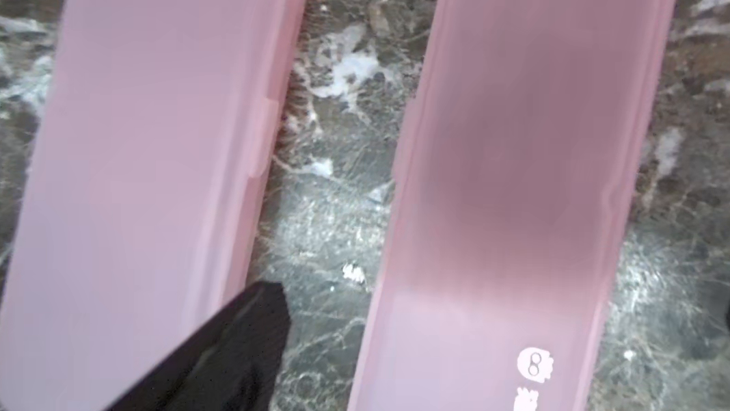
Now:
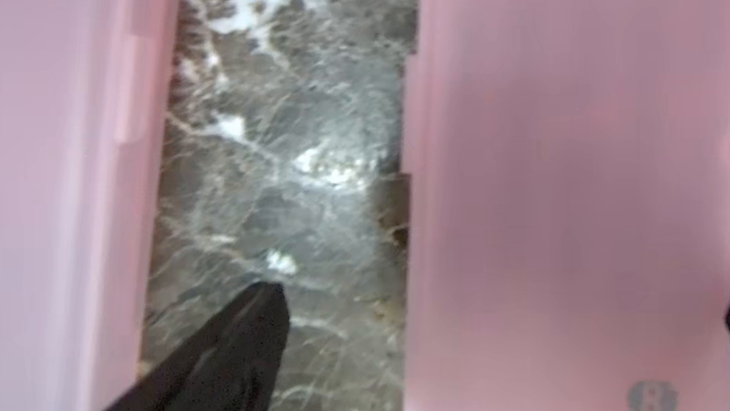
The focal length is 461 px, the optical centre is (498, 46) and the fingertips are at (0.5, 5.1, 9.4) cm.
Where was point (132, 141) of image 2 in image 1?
[256, 176]
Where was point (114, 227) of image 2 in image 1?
[235, 243]
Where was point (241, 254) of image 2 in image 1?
[322, 266]
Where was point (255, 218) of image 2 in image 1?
[335, 238]
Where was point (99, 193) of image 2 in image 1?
[228, 216]
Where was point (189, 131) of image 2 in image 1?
[289, 170]
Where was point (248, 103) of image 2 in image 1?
[337, 149]
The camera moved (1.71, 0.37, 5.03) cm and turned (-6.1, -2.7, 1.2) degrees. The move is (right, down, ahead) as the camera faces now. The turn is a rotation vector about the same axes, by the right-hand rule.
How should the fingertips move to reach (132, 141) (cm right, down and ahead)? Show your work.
Match in image 1: (256, 176)
Lens distortion: small
With the camera's turn undone = (256, 176) rotated by (6.1, 2.7, -1.2) degrees = (291, 127)
Shift in x = 291 - 132 = 159 px
Pixels from centre = 291 - 498 = -207 px
Depth = (focal length * move right - pixels from centre * move ahead) / shift = (461 * 1.71 - (-207) * 5.03) / 159 = (788.31 - (-1041.21)) / 159 = 1829.52 / 159 = 11.5 cm
Right of the camera ~ -9.2 cm
Down from the camera ~ 2.2 cm
Offset = (right, down, depth) - fingertips = (-9.2, 2.2, 11.5) - (0.5, 5.1, 9.4) = (-9.7, -2.9, 2.1) cm
Between the fingers? no
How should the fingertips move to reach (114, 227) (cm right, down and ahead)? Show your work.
Match in image 1: (235, 243)
Lens distortion: small
With the camera's turn undone = (235, 243) rotated by (6.1, 2.7, -1.2) degrees = (276, 188)
Shift in x = 276 - 114 = 162 px
Pixels from centre = 276 - 498 = -222 px
Depth = (focal length * move right - pixels from centre * move ahead) / shift = (461 * 1.71 - (-222) * 5.03) / 162 = (788.31 - (-1116.66)) / 162 = 1904.97 / 162 = 11.8 cm
Right of the camera ~ -9.9 cm
Down from the camera ~ 4.3 cm
Offset = (right, down, depth) - fingertips = (-9.9, 4.3, 11.8) - (0.5, 5.1, 9.4) = (-10.4, -0.8, 2.4) cm
Between the fingers? no
